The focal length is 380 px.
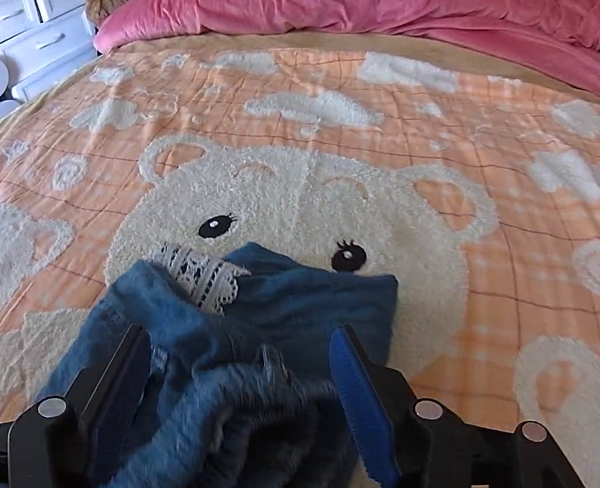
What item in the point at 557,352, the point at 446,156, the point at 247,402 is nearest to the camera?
the point at 247,402

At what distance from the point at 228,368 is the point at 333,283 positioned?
0.097 metres

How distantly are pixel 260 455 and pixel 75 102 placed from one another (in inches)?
26.57

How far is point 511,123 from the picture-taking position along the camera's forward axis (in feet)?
1.372

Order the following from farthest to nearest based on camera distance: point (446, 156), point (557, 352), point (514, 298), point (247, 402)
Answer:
point (446, 156), point (514, 298), point (557, 352), point (247, 402)

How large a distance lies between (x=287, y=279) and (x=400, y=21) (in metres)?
0.695

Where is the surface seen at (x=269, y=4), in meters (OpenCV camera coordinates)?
(-0.048, -0.525, 0.724)

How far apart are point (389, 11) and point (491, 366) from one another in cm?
73.0

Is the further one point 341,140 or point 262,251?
point 341,140

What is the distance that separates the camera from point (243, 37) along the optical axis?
759mm

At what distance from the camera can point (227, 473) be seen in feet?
0.439

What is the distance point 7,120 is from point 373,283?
0.786 metres

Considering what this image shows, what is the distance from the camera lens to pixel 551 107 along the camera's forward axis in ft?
1.465

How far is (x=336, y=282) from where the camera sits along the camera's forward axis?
0.234 m

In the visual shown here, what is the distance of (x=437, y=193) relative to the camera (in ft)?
1.092

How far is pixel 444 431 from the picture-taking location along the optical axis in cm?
7.1

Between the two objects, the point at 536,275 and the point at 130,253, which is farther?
the point at 130,253

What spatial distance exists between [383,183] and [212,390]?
0.854ft

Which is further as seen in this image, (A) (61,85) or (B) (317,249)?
(A) (61,85)

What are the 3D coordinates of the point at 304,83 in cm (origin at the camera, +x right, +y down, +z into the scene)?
(1.3, -23.0, 52.0)

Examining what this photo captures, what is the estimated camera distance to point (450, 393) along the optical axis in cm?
20.4

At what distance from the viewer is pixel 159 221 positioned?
331mm

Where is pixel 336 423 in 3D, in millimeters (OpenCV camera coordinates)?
(19, 83, 165)
